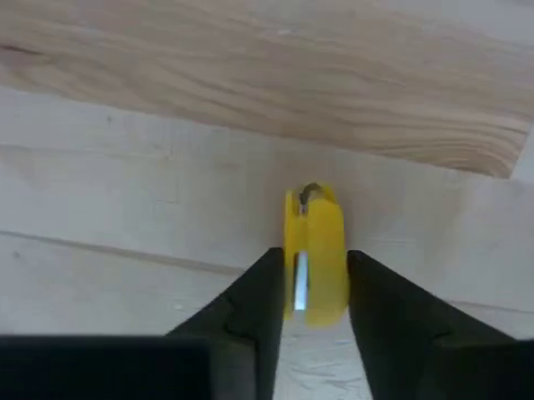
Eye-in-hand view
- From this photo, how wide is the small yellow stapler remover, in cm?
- 1.7 centimeters
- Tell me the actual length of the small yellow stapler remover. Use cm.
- 4.0 centimeters
